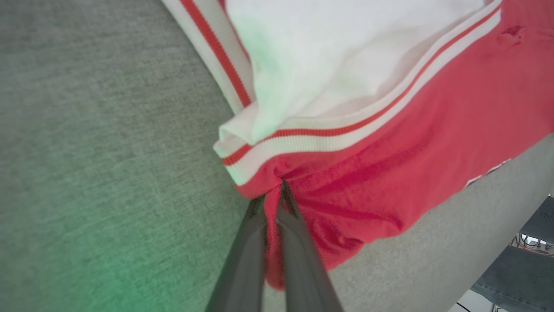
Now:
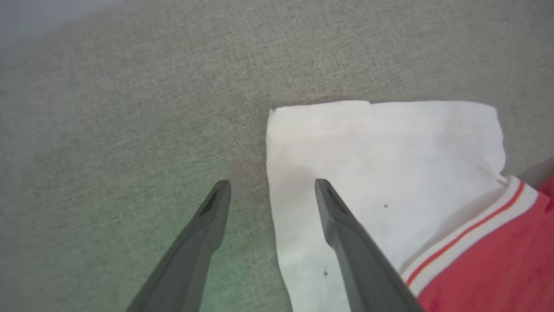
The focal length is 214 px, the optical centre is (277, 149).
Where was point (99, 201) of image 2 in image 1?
out of view
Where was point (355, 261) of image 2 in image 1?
on the gripper
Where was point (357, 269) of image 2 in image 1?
on the gripper
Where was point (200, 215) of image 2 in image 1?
on the gripper
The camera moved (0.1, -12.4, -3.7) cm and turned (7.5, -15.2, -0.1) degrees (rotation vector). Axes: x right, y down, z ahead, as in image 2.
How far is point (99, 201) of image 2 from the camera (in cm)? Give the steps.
In image 1: out of view, so can't triangulate
Depth ≈ 13.5 cm
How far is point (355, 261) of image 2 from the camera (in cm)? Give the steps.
In image 1: it moves with the camera, so can't triangulate
Depth ≈ 6.5 cm
